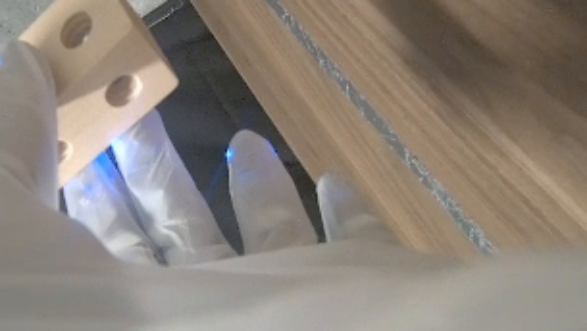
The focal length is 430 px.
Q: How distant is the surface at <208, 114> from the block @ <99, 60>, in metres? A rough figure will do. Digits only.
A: 0.56
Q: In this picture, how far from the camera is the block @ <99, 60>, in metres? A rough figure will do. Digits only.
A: 0.12
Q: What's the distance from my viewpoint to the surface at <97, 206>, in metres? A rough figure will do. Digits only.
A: 0.14
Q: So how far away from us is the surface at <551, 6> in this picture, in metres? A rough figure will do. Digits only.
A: 0.16
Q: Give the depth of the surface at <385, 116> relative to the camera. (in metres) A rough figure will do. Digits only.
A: 0.30
